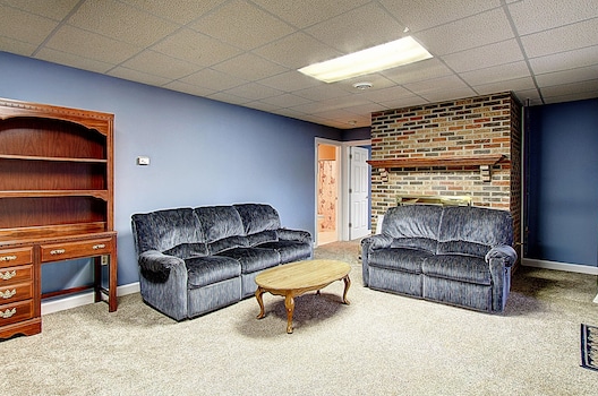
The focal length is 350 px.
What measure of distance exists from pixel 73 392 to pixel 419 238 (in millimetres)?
3662

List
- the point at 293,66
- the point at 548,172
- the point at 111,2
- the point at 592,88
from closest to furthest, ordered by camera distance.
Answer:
the point at 111,2, the point at 293,66, the point at 592,88, the point at 548,172

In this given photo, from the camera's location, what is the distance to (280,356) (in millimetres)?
2661

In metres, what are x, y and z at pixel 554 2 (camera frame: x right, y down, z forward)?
(1.62, -1.24, 2.20)

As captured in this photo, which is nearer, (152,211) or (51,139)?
(51,139)

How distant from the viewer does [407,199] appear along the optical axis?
549 centimetres

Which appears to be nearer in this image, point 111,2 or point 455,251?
point 111,2

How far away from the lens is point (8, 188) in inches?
130

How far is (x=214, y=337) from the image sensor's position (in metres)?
2.98

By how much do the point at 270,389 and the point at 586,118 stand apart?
5594mm

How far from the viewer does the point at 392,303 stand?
3753 millimetres

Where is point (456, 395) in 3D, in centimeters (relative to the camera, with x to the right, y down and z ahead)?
(96, 119, 219)

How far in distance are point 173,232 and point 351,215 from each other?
4.50 metres

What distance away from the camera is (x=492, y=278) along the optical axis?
3429mm

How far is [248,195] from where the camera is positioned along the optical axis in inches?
219

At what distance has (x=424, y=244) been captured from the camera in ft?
14.0

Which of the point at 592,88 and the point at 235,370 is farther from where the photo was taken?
the point at 592,88

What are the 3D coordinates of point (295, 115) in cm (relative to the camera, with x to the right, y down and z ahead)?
(-7, -143, 610)

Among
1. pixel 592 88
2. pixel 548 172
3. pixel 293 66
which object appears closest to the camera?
pixel 293 66

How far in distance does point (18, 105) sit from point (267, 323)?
288cm

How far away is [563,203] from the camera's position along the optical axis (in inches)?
207

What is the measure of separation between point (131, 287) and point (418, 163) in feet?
13.7

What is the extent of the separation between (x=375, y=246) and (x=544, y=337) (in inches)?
71.5
